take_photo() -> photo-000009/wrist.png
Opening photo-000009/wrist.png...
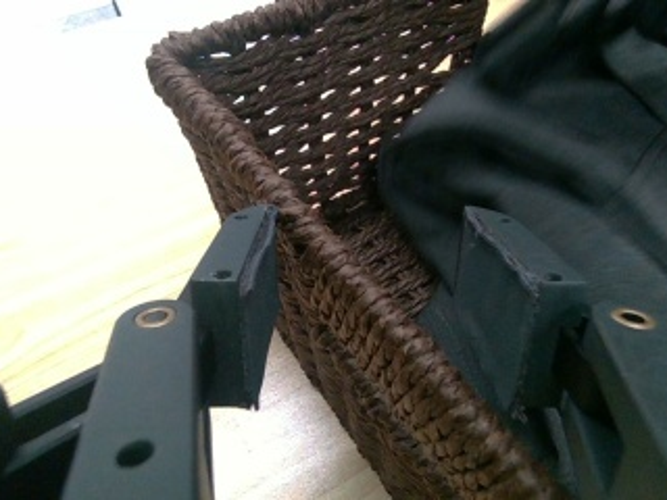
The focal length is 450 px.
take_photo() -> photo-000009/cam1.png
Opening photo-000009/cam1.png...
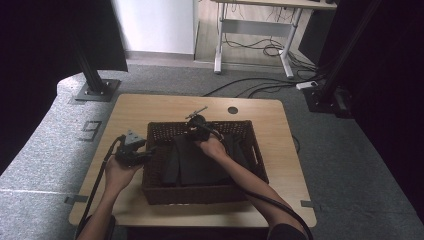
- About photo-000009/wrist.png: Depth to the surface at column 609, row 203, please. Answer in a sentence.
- The surface at column 609, row 203 sits about 23.0 centimeters away.
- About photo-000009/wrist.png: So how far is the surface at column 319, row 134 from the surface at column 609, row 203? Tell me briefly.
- About 15.2 centimeters apart.
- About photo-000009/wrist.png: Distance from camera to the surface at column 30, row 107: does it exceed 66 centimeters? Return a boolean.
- false
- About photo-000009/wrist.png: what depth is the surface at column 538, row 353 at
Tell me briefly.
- Estimated at 7.7 centimeters.
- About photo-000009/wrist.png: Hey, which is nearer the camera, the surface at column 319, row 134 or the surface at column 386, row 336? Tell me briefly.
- Looks like the surface at column 386, row 336.
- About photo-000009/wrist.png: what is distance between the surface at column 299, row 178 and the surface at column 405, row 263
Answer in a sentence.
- I'd say 6.9 centimeters.
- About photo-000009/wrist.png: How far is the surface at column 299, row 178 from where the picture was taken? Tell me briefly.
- Around 22.1 centimeters.
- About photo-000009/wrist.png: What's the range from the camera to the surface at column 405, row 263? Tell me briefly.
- Approximately 23.4 centimeters.
